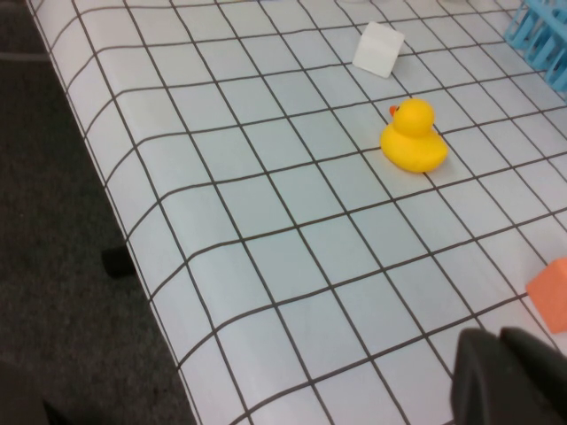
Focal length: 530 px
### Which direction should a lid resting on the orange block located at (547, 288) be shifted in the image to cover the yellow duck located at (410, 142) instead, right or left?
Left.

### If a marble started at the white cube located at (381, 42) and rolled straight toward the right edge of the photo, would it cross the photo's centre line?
No.

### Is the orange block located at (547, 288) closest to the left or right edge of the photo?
Right.

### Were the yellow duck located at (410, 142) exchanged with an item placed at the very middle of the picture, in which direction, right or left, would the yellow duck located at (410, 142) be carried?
Left.

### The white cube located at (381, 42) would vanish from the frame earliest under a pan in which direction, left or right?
Left.

